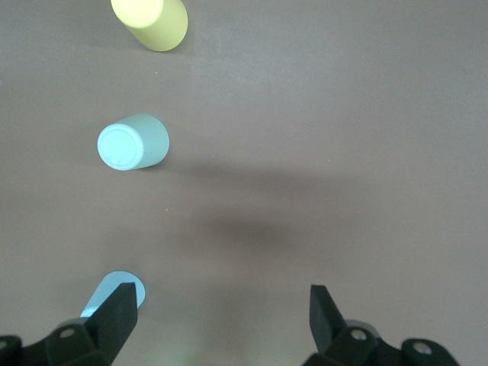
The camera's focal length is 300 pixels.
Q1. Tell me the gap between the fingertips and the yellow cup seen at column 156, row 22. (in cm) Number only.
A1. 30.1

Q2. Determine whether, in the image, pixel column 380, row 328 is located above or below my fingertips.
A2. below

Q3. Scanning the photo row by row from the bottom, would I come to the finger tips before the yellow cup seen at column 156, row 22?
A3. yes

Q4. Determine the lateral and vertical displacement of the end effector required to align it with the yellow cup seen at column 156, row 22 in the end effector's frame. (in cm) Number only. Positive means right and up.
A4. -8.6, 21.9

